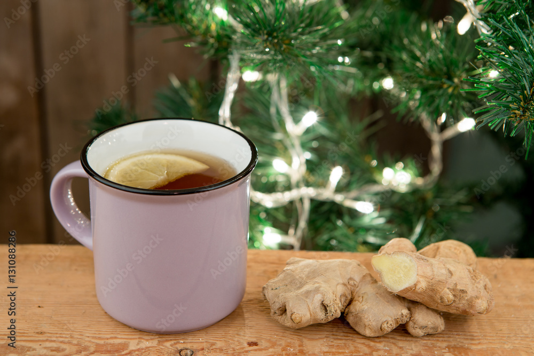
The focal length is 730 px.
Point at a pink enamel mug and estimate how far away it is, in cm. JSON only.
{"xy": [162, 227], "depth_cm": 35.0}
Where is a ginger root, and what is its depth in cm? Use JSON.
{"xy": [386, 298], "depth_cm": 37.7}
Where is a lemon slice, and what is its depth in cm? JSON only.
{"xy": [152, 169], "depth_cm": 38.6}
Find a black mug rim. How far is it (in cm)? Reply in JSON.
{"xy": [174, 191], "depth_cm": 34.2}
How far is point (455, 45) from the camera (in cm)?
46.7
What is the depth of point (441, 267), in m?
0.375
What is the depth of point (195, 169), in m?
0.395
